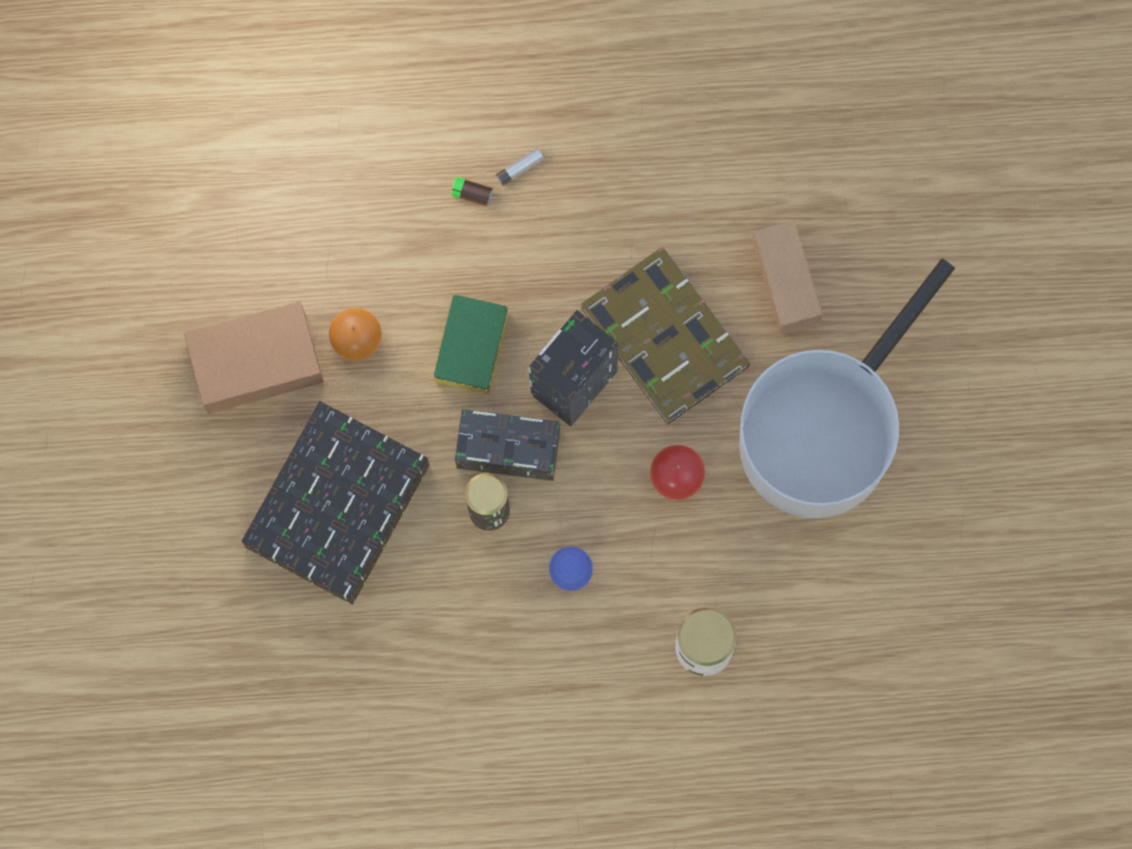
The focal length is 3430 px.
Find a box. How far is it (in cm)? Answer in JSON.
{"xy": [336, 502], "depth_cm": 436.3}
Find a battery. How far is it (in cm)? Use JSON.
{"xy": [472, 191], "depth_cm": 447.4}
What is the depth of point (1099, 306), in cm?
446.4
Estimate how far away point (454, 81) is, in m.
4.529
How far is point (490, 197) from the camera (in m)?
4.481
